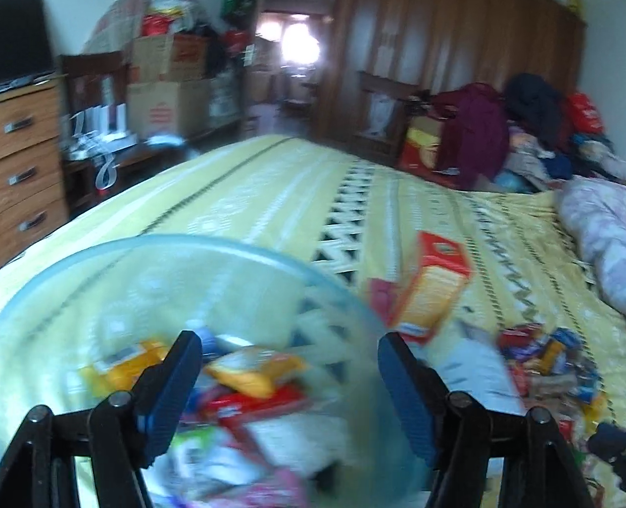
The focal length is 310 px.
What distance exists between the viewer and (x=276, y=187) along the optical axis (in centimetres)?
78.8

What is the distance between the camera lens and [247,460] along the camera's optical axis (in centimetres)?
18.6

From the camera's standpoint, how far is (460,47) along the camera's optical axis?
153.8 cm

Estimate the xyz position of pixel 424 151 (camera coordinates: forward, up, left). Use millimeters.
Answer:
(1640, 605, -667)

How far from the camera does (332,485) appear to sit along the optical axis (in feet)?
0.721

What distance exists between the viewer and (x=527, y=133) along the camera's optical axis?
1360 millimetres

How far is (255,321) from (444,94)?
1.796 meters

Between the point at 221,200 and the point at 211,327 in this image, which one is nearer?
the point at 211,327

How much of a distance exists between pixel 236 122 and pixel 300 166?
1.298 m

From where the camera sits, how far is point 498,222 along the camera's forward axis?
107.3 cm

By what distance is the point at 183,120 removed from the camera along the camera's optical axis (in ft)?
4.529

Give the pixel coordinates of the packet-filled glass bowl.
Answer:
[41, 295]

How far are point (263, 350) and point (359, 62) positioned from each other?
6.812ft

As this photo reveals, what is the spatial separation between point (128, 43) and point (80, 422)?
1.880m

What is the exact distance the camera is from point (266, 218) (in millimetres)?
636

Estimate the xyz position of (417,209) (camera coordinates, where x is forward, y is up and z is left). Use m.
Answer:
(0.922, 0.140, -0.333)

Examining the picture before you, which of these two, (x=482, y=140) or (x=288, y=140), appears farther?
(x=482, y=140)

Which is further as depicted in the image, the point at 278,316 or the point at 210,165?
the point at 210,165
